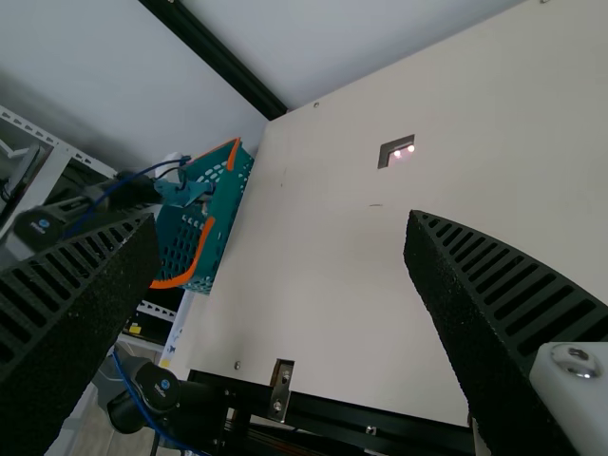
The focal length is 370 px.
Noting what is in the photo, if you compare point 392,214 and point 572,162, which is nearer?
point 572,162

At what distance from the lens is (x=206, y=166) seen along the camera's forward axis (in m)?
1.029

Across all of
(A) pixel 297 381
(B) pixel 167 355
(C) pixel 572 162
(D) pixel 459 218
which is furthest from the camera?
(B) pixel 167 355

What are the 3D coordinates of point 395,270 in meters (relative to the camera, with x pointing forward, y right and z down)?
(0.497, 0.121, 0.056)

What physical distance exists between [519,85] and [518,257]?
0.519 meters

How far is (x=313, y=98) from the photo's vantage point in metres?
0.901

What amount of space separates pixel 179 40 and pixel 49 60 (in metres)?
0.432

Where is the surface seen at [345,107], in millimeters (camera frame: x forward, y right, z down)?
(752, 82, -242)

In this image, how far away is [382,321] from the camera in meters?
0.475

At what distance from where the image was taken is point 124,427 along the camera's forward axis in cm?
46.9

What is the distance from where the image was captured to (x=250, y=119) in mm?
1019

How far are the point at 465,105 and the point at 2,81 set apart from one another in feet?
4.342

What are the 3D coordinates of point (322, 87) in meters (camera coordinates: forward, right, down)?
(0.867, 0.041, -0.326)

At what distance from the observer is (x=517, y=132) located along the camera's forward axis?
0.470 m

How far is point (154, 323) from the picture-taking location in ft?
4.792

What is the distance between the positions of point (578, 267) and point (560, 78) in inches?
10.06

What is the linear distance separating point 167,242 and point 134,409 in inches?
21.44

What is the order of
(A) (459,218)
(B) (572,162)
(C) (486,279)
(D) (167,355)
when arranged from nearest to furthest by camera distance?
(C) (486,279) → (B) (572,162) → (A) (459,218) → (D) (167,355)

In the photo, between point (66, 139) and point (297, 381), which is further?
point (66, 139)

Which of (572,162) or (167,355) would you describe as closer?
(572,162)

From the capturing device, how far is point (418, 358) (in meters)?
0.422

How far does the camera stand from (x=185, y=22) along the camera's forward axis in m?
0.757

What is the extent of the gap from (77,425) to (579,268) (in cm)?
293.1
